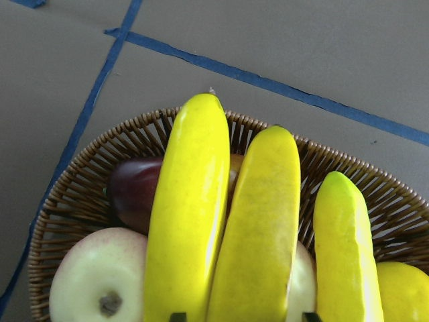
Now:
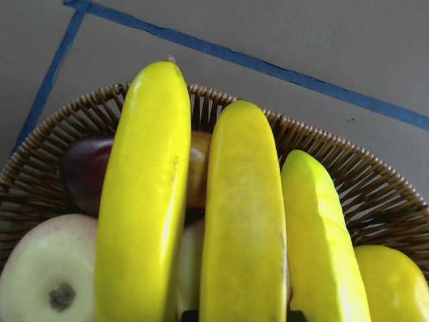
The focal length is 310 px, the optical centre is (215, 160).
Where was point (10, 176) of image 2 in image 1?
[59, 192]
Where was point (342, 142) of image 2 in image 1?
[366, 166]
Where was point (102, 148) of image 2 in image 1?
[147, 170]
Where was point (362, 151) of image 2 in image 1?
[385, 174]
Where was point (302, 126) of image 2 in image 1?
[328, 150]
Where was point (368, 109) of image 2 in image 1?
[389, 133]
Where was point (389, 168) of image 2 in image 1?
[410, 191]
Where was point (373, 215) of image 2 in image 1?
[394, 234]
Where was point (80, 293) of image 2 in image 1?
[126, 300]
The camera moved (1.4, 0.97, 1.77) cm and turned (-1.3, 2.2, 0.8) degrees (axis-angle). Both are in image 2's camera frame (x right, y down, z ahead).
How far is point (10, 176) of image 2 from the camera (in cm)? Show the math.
In image 1: (59, 192)
Lens distortion: small
Corrected for the turn = (59, 192) rotated by (1.3, -2.2, -0.8) degrees = (45, 188)
Disparity in x = 45 - 10 = 35 px
Pixels from centre = 45 - 215 = -170 px
Depth = (focal length · move right - pixels from centre · move ahead) / disparity = (310 · 1.4 - (-170) · 1.77) / 35 = (434 - (-300.9)) / 35 = 734.9 / 35 = 21.0 cm
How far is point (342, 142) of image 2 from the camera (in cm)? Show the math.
In image 1: (366, 166)
Lens distortion: small
Corrected for the turn = (366, 166) rotated by (1.3, -2.2, -0.8) degrees = (352, 157)
Disparity in y = 157 - 142 = 15 px
Pixels from centre = 157 - 160 = -3 px
Depth = (focal length · move down - pixels from centre · move ahead) / disparity = (310 · 0.97 - (-3) · 1.77) / 15 = (300.7 - (-5.31)) / 15 = 306.01 / 15 = 20.4 cm
